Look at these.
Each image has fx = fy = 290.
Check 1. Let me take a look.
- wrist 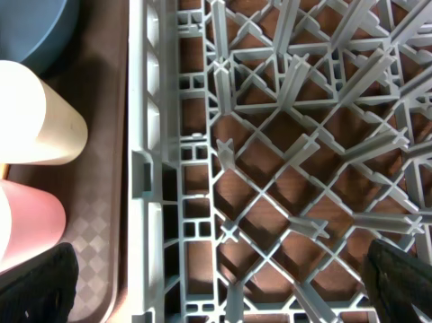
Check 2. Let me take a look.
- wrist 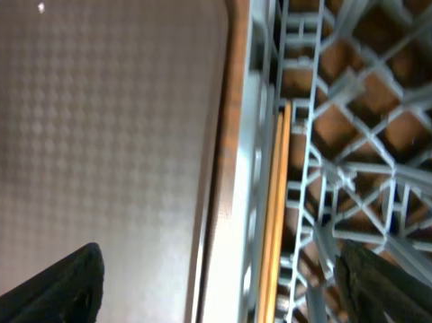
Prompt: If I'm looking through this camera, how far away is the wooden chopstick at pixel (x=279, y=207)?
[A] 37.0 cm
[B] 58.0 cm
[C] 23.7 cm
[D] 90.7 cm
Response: [C]

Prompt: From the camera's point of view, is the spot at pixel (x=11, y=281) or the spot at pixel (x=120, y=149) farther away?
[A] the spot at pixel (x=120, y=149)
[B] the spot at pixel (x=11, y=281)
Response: [B]

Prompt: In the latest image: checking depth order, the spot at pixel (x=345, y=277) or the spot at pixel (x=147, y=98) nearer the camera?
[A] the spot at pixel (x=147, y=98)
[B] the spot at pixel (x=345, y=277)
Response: [B]

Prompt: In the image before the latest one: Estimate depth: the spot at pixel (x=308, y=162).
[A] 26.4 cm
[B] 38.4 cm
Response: [A]

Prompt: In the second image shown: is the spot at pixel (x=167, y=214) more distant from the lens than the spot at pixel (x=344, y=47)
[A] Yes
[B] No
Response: [A]

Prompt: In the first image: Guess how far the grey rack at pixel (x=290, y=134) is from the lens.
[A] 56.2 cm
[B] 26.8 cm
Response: [B]

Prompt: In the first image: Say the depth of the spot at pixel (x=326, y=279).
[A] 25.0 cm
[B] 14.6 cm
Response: [A]

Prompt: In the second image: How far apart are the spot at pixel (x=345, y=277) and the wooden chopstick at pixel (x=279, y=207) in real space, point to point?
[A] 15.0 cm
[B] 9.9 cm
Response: [A]

